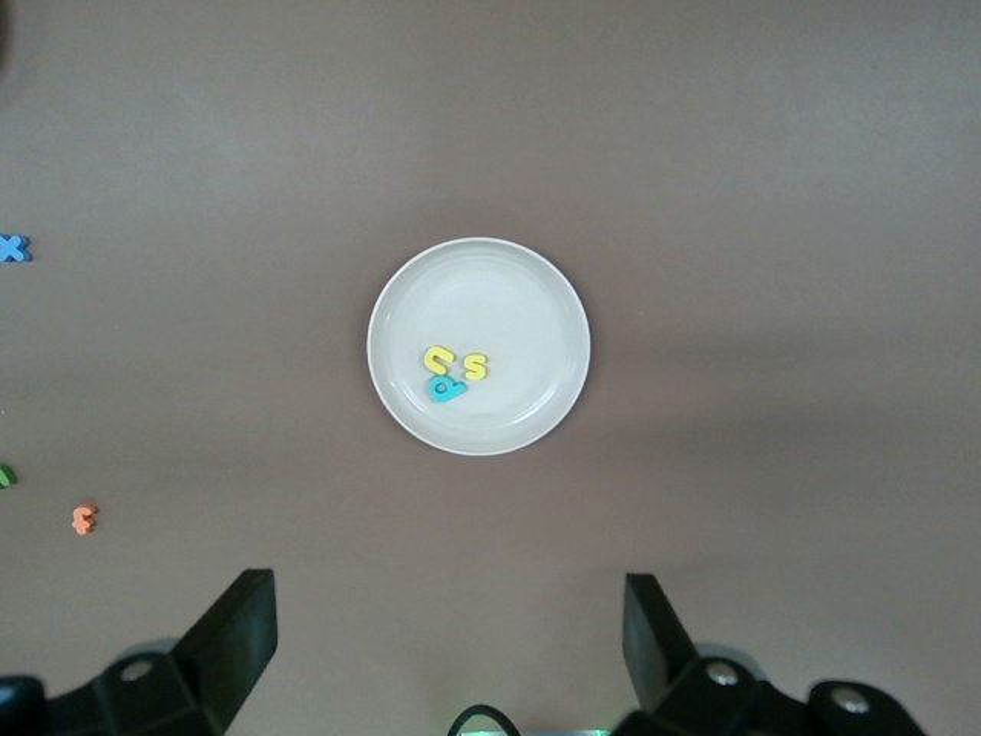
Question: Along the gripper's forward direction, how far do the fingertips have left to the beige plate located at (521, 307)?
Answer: 15.0 inches.

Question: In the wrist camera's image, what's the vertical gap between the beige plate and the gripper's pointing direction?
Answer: Up: 2.9 inches.

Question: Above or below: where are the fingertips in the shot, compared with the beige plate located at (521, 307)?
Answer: Below.

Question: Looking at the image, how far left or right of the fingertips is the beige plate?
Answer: Right: 1.5 inches.

